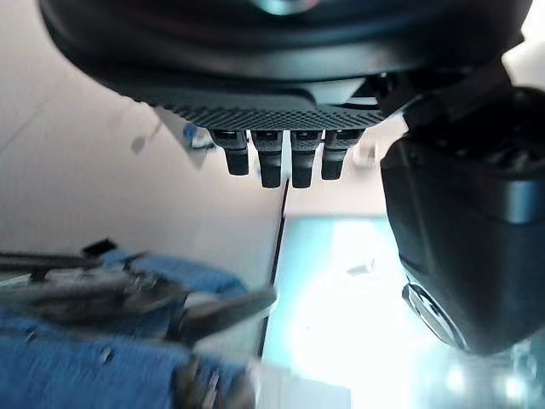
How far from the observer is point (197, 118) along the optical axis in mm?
71

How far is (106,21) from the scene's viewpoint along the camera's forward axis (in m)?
0.044

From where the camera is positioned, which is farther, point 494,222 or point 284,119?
point 284,119

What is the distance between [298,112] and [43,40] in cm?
99.6

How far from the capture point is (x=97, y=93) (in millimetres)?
830

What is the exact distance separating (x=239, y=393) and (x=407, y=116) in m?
0.223

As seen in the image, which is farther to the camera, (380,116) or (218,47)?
(380,116)

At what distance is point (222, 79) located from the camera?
0.052 meters

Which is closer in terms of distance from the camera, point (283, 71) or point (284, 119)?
point (283, 71)

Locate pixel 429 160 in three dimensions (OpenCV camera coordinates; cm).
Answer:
(3.3, -1.2, 5.9)

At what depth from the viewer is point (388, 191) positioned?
76mm

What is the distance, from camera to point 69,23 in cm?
4.5

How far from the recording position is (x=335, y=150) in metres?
0.140

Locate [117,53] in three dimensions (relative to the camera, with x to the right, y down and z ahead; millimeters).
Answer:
(-31, -29, 47)

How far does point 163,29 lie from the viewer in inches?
1.75

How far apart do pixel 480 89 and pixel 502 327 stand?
0.057 m

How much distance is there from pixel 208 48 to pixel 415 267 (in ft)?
0.252

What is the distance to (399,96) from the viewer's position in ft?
0.183

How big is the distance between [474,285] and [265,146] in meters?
0.101

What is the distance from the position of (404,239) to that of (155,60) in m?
0.077

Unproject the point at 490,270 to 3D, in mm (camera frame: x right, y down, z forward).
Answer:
(46, 13, 57)
